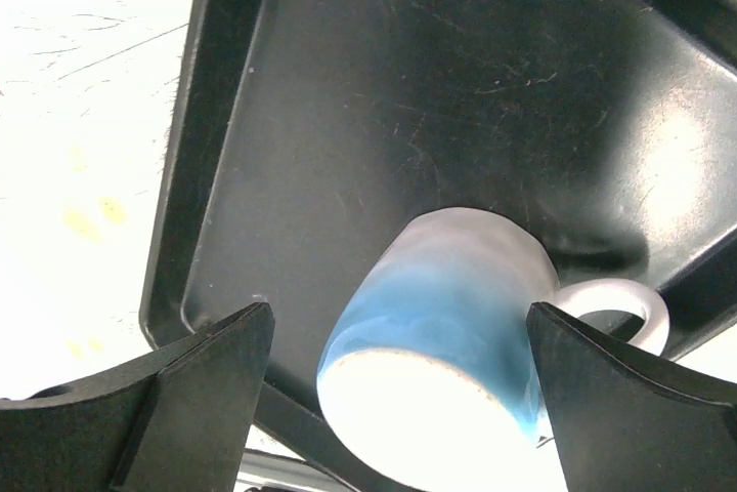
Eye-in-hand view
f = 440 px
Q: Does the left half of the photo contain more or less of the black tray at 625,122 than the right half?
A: Less.
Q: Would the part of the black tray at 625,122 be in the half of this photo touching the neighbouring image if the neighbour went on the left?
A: No.
